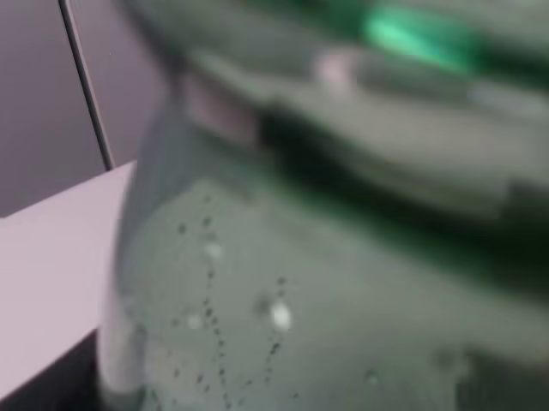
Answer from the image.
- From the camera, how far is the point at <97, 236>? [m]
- The camera is 0.272 metres from the point at <97, 236>.
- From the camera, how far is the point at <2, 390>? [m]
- The camera is 0.210 metres from the point at <2, 390>.
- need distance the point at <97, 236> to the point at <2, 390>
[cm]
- I get 8.7 centimetres.
